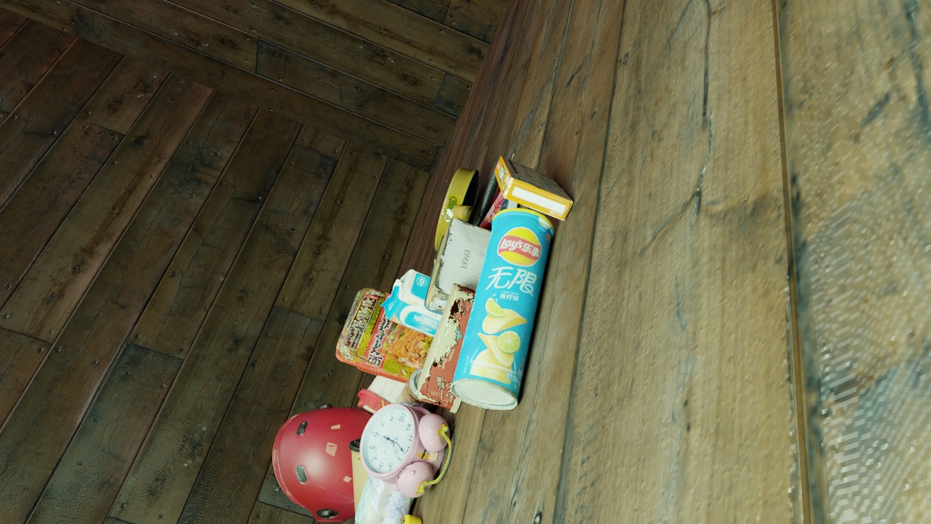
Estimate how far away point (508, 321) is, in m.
0.676
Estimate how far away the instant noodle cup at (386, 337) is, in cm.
120.8
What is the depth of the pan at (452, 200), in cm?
135.6
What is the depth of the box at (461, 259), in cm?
106.8
